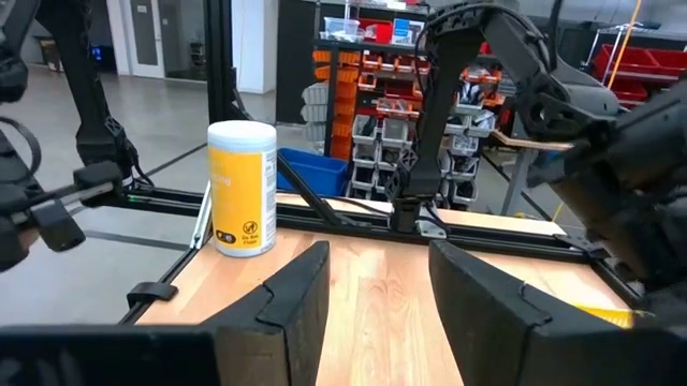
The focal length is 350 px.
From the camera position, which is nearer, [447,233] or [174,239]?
[447,233]

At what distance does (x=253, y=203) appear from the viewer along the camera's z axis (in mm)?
556

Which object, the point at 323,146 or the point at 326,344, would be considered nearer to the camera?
the point at 326,344

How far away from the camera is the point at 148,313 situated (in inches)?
17.85

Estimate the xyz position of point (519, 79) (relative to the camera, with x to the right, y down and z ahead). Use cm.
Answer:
(18.6, -12.3, 36.9)

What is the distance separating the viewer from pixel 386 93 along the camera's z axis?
225.2cm

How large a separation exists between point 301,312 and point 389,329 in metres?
0.44

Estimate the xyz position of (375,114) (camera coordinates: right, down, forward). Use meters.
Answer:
(0.200, -0.534, 2.297)

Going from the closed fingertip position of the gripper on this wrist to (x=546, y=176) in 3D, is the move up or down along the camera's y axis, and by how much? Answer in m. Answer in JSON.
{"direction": "up", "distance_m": 0.036}

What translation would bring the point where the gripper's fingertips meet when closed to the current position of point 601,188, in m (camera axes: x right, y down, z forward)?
(0.207, -0.024, 0.182)

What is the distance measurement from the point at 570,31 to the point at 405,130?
3.60 m

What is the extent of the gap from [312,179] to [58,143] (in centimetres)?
287.8

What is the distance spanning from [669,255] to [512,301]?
0.32m

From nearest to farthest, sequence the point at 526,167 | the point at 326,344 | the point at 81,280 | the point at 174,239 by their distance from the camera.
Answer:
the point at 326,344 < the point at 81,280 < the point at 174,239 < the point at 526,167

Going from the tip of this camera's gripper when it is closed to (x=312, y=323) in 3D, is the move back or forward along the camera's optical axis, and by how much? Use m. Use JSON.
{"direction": "back", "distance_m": 0.032}

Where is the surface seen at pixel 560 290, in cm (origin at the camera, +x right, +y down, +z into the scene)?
(36.7, 16.2, 58.4)

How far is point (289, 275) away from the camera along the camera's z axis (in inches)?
3.07

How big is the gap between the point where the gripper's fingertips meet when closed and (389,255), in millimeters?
540

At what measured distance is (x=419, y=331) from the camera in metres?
0.47

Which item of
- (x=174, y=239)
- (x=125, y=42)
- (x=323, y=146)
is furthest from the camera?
(x=125, y=42)

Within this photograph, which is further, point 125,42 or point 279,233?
point 125,42

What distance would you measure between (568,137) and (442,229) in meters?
0.41

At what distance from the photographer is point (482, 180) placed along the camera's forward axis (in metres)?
3.34

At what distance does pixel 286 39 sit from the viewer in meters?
4.09

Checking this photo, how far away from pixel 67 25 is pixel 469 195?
2.21m

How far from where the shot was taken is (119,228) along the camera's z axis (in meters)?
2.18

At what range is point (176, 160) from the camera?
3.19 metres
